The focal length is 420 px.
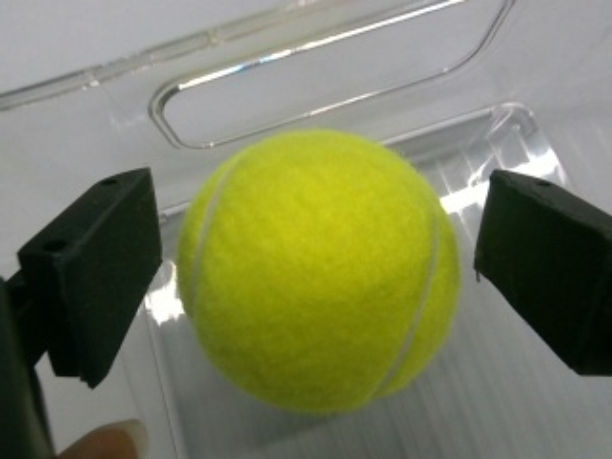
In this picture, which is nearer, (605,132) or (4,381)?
(4,381)

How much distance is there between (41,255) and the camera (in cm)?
6.4

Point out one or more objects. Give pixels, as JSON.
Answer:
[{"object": "clear plastic tray", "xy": [50, 115]}, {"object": "yellow tennis ball", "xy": [322, 274]}]

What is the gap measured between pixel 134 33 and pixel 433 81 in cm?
12.5

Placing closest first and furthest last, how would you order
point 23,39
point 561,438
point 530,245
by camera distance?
point 530,245
point 561,438
point 23,39

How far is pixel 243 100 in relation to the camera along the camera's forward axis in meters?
0.154

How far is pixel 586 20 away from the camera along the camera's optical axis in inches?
6.22

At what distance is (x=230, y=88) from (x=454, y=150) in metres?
0.085

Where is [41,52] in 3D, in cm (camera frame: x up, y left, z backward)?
(7.7, 11.5, -17.5)

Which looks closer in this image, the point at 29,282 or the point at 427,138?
the point at 29,282

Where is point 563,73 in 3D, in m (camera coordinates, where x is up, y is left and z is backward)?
(0.057, -0.093, -0.153)

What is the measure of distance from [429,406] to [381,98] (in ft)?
0.346

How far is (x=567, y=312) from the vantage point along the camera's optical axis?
7.8cm

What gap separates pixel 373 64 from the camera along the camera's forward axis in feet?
0.512

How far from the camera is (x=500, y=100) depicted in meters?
0.151

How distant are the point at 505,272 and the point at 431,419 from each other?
2.32 inches

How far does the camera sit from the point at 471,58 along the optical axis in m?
0.155

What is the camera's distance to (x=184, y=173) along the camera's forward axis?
0.480ft
